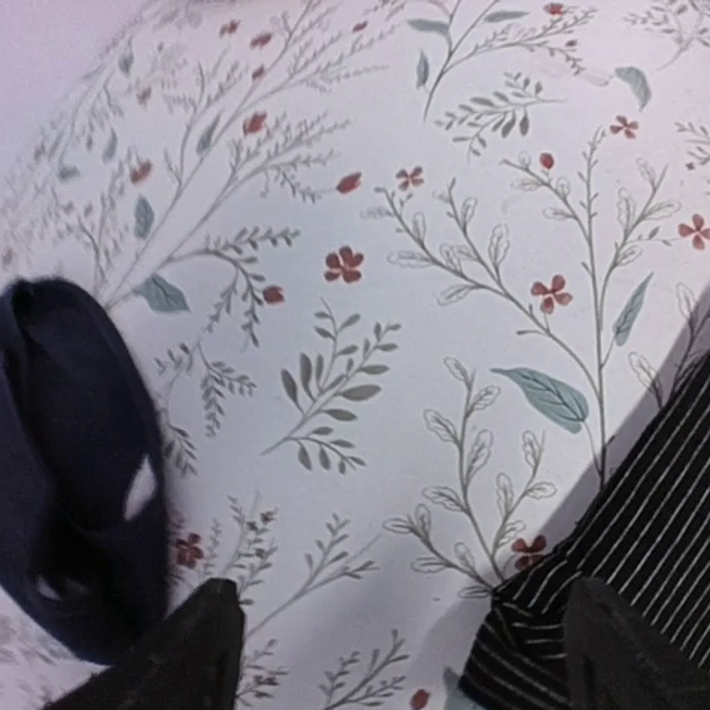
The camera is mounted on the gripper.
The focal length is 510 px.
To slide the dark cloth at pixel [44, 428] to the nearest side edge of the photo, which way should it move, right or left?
Left.
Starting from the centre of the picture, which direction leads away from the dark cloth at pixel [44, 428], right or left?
Right.
